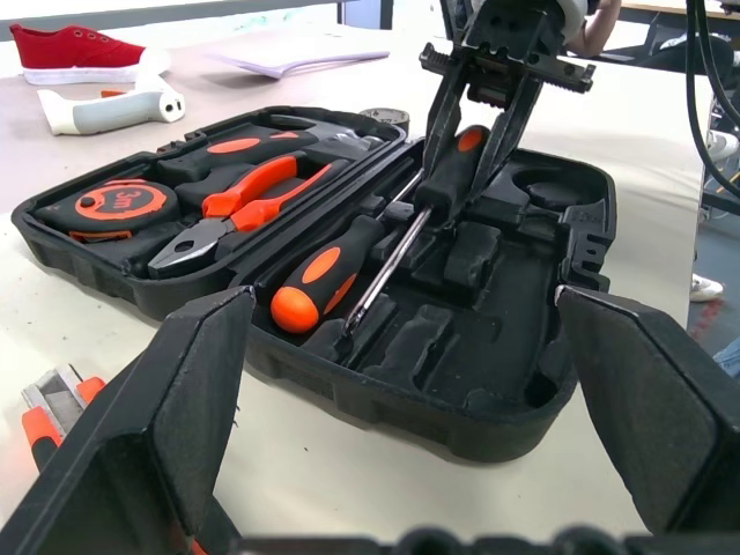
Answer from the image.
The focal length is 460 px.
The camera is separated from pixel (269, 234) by 22.2 cm.
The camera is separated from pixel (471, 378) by 18.0 cm.
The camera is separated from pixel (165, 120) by 43.6 cm.
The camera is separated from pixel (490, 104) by 25.9 cm.
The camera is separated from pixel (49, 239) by 22.2 cm.
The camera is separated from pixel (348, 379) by 15.2 cm.
